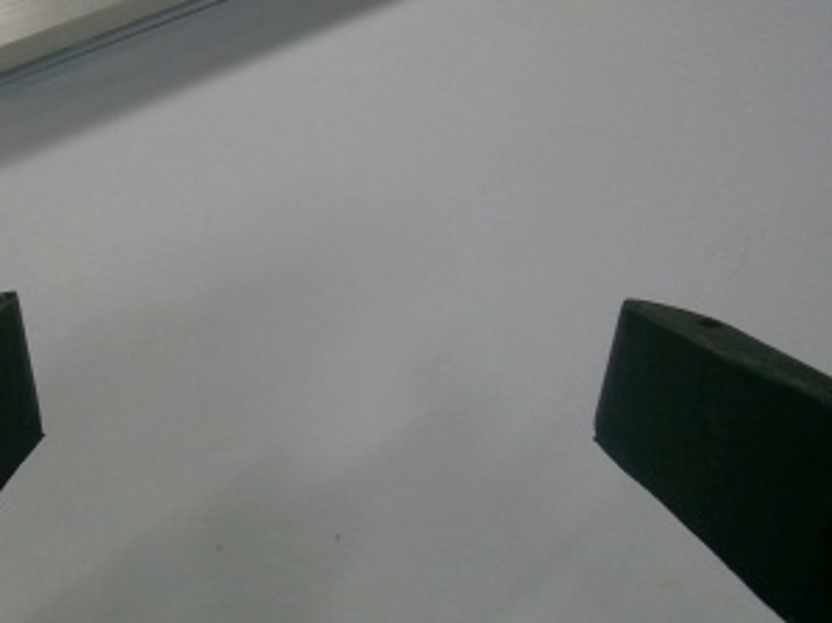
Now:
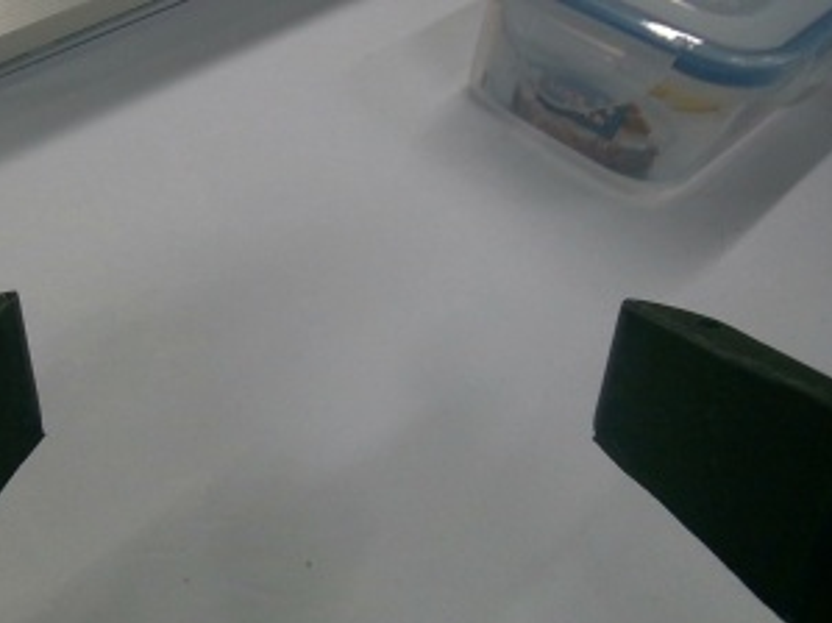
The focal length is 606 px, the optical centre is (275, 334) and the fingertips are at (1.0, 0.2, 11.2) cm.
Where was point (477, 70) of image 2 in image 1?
[509, 72]
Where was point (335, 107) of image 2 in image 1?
[368, 105]
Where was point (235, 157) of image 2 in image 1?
[266, 152]
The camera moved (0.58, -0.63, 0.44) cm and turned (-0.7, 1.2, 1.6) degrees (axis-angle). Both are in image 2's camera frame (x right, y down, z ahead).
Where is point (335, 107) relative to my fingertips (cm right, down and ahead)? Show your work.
In image 1: (368, 105)
Lens distortion: small
Corrected for the turn = (368, 105) rotated by (0.7, -1.2, -1.6) degrees = (349, 95)
Parallax in x = 349 − 335 = 14 px
Pixels from centre = 349 − 275 = 74 px
Depth = (focal length × move right − pixels from centre × move ahead) / parallax = (606 × 0.58 − 74 × 0.44) / 14 = (351.48 − 32.56) / 14 = 318.92 / 14 = 22.8 cm
Right of the camera = (x − centre x) × depth / focal length = (335 − 275) × 22.8 / 606 = 2.3 cm
Down from the camera = (y − centre y) × depth / focal length = (107 − 334) × 22.8 / 606 = -8.5 cm
From the fingertips = (right, down, depth) − fingertips = (2.3, -8.5, 22.8) − (1.0, 0.2, 11.2) = (1.3, -8.7, 11.6) cm
Between the fingers? no
